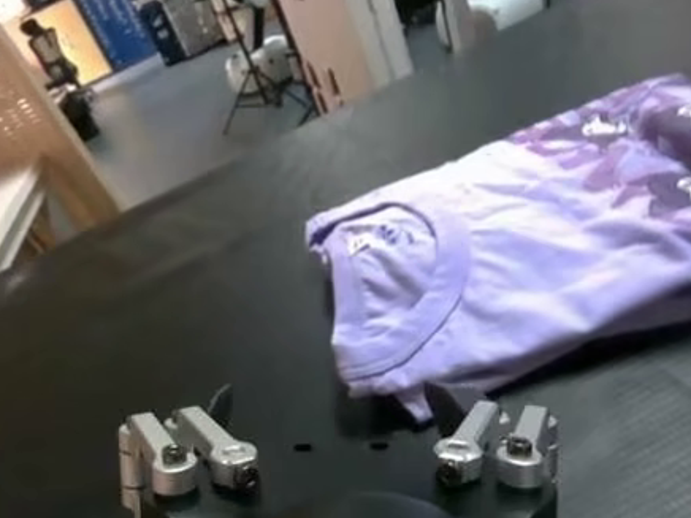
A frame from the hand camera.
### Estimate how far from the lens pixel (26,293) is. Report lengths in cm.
I'd say 49.3 centimetres.

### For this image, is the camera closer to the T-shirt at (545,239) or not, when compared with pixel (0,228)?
yes

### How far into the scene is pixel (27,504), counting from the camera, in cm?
That's 28.3 centimetres.

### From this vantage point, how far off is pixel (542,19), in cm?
Around 63.6 centimetres.

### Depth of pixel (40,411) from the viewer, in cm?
It's roughly 34.5 centimetres from the lens.

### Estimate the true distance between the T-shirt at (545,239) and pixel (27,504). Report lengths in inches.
approx 12.7 inches

